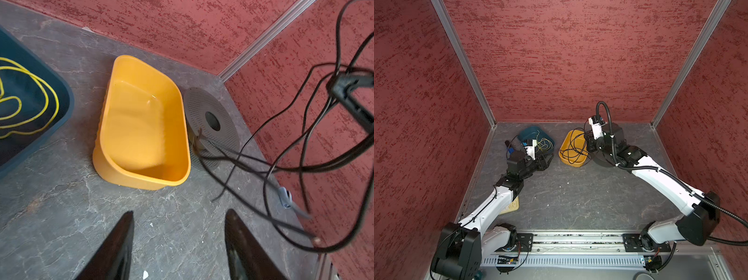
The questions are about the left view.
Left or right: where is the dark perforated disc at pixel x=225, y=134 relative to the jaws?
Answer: Right, as far as I can tell.
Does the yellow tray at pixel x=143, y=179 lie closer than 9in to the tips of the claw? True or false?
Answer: true
